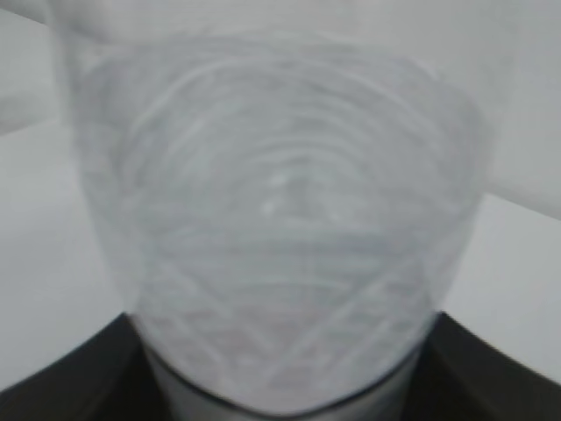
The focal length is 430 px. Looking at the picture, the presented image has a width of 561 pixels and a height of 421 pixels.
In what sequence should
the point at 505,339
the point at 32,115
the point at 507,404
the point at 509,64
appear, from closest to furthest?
the point at 507,404
the point at 505,339
the point at 509,64
the point at 32,115

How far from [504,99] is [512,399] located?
0.368m

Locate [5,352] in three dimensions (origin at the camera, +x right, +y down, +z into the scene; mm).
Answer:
(-156, 89, 244)

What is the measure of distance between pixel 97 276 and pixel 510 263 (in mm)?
317

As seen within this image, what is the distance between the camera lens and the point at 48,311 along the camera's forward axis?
26.9 cm

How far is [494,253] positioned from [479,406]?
0.329m

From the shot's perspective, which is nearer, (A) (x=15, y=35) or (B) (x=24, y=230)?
(B) (x=24, y=230)

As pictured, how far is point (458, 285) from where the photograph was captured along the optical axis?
32.6 centimetres

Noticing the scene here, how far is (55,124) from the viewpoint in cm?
46.6

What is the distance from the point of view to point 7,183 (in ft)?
1.218

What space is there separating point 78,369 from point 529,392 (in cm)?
7.3

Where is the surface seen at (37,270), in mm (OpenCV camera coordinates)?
(-167, 52, 296)

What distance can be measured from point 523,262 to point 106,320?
0.319 metres

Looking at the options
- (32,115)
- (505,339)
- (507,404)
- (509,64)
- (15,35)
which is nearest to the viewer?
(507,404)

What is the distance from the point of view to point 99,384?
0.070 m

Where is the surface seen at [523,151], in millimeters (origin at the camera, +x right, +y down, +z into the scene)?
(217, -39, 391)

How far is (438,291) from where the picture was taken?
12.39 inches

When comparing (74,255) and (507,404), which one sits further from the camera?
(74,255)

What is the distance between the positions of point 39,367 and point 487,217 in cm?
37.1

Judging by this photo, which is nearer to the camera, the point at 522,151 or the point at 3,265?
the point at 3,265

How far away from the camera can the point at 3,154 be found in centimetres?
40.8

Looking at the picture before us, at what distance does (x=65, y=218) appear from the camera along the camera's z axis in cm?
34.2

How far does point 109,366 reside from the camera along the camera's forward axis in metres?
0.075
